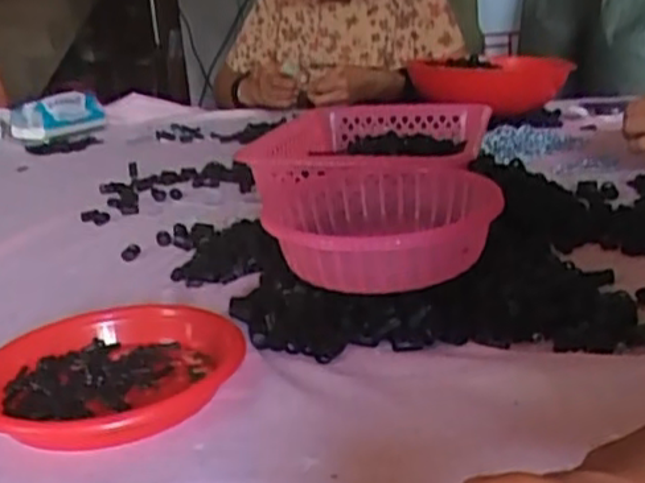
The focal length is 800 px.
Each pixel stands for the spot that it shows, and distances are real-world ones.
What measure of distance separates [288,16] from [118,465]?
3.784 feet

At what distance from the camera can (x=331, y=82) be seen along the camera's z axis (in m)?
1.338

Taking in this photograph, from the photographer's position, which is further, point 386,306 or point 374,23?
point 374,23

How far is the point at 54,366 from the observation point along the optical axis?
515 millimetres

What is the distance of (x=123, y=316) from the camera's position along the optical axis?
54.8 centimetres

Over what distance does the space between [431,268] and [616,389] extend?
14.0 cm

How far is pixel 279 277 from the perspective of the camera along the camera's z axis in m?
0.597

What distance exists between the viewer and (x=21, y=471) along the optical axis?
0.416 m

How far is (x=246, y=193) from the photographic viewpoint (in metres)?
0.894

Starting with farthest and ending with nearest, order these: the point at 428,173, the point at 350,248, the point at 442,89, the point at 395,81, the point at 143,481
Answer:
the point at 395,81 > the point at 442,89 > the point at 428,173 > the point at 350,248 > the point at 143,481

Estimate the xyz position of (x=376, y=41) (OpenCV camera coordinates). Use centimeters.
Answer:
(9.3, -34.9, 140.1)

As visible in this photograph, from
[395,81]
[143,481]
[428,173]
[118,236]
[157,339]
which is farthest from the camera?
[395,81]

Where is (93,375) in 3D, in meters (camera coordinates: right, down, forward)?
(-0.144, 0.084, 0.500)

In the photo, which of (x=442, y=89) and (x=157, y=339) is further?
(x=442, y=89)

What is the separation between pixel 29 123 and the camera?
1.274 metres

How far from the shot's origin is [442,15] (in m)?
1.377

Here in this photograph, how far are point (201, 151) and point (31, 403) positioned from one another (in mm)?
798

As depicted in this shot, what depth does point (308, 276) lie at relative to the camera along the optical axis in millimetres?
542

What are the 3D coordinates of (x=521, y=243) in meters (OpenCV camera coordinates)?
(0.160, 0.002, 0.648)

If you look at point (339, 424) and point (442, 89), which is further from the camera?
point (442, 89)

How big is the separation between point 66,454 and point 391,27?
1.109 meters

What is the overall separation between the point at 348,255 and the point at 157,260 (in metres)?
0.264
